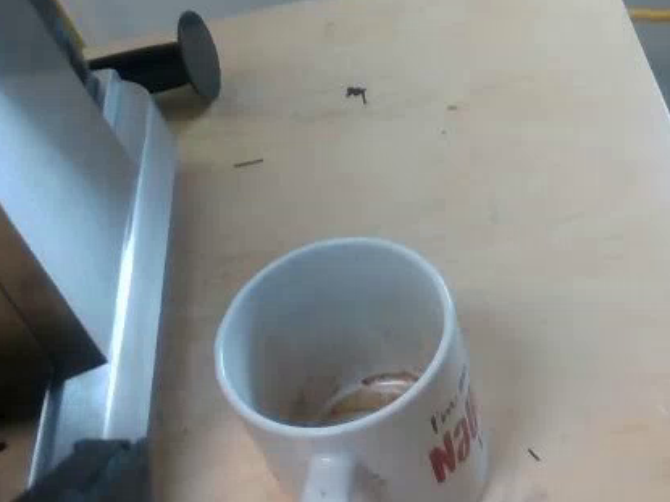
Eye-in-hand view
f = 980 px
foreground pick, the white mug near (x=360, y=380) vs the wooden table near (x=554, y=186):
The white mug.
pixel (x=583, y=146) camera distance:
19.3 inches.
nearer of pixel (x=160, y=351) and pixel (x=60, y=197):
Pixel (x=60, y=197).
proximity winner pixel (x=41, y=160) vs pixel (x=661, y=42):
Pixel (x=41, y=160).
